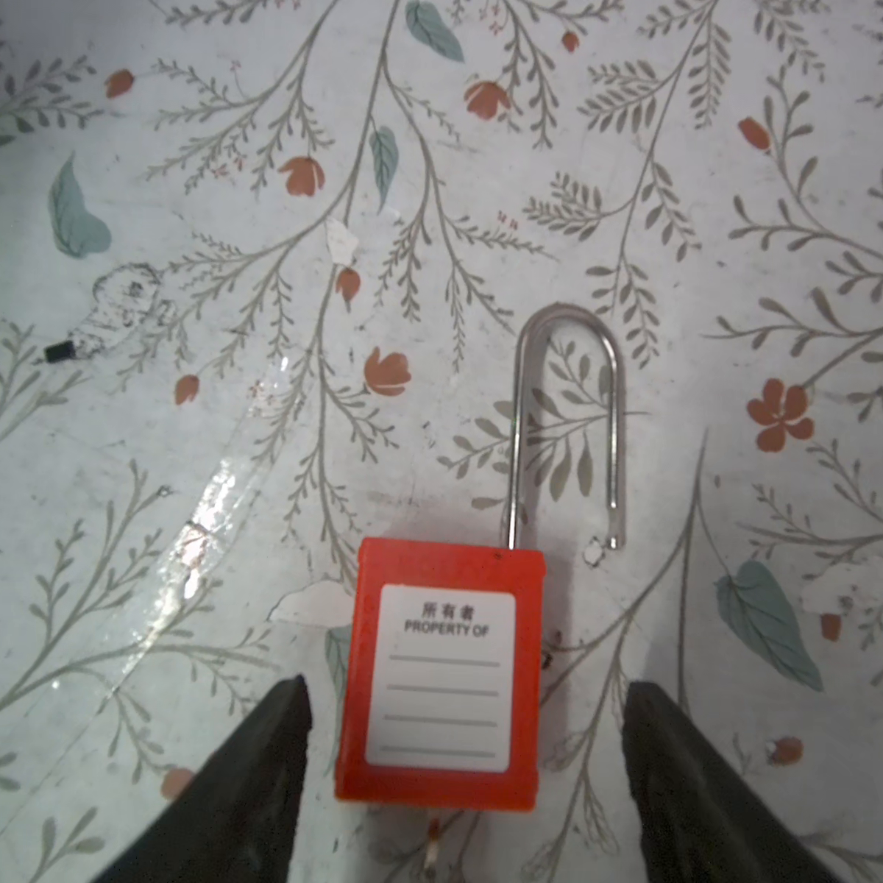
**Question:** Along the approach direction, how far is the red padlock past the fingertips? Roughly is fine.
**Answer:** 1 cm.

